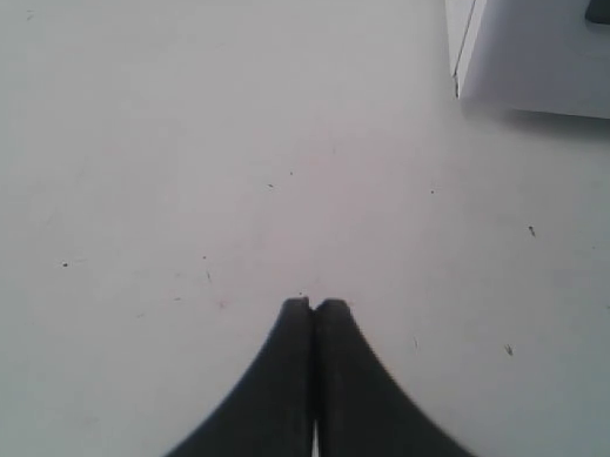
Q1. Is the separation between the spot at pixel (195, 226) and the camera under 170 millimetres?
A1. No.

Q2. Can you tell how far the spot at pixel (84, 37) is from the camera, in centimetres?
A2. 40.1 centimetres.

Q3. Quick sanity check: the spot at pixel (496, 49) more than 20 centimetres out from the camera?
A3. Yes.

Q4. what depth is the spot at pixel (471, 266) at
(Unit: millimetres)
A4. 273 millimetres.

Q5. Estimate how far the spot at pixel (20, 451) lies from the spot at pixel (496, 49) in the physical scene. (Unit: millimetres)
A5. 272 millimetres.

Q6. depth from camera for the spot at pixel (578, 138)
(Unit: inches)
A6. 13.5 inches.

